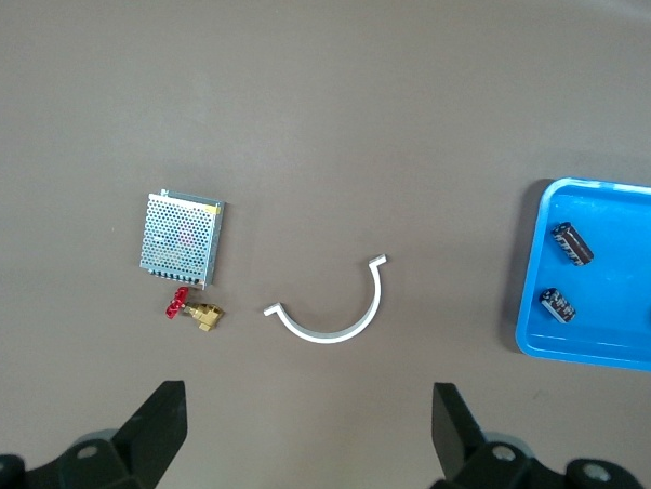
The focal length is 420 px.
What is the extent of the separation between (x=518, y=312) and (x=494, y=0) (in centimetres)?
44.8

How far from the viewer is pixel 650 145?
0.58 meters

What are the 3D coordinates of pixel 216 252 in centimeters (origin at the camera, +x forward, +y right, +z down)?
(64.2, -16.5, 1.3)

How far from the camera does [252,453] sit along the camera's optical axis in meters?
0.68

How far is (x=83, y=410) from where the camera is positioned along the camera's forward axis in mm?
691

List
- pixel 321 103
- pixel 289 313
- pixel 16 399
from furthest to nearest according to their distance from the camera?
pixel 16 399
pixel 289 313
pixel 321 103

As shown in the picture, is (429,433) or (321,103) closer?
(321,103)

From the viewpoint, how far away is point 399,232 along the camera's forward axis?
0.62 m

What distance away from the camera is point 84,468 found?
0.10m

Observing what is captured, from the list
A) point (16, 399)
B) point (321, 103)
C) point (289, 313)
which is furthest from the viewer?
point (16, 399)

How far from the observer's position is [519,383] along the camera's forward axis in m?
0.64

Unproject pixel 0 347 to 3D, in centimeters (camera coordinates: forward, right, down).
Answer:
(68.3, -52.5, 16.7)

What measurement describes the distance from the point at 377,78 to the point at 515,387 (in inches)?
20.20

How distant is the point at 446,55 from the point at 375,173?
19.0 cm

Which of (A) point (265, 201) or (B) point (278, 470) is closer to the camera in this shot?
(A) point (265, 201)

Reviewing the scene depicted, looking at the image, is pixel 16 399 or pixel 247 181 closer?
pixel 247 181

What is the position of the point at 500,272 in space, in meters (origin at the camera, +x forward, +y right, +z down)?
(0.620, 0.262, 0.041)

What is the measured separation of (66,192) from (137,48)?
24.1cm

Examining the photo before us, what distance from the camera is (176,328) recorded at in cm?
66.3

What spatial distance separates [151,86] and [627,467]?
3.085 feet

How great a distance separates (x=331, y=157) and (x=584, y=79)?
1.221 ft

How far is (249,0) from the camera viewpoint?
0.59m

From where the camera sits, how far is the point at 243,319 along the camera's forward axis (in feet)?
2.15
